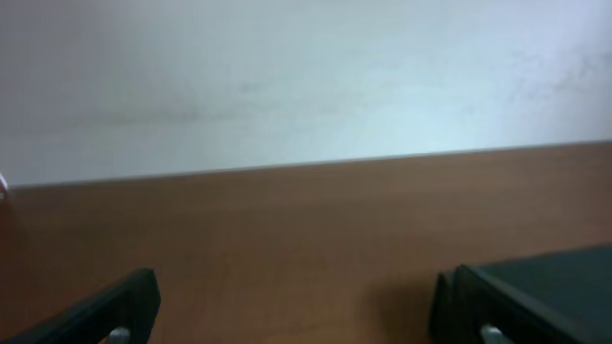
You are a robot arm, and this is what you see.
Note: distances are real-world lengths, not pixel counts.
* **range the spot at pixel [84, 309] to the spot at pixel [164, 224]:** 47.6 cm
* **the spot at pixel [65, 328] distance from lens:** 6.0 cm
* **extra depth of the spot at pixel [443, 322] over the spot at pixel [84, 309]:** 23.8 cm
* **line length the spot at pixel [493, 202] to the spot at pixel [65, 328]:** 59.8 cm
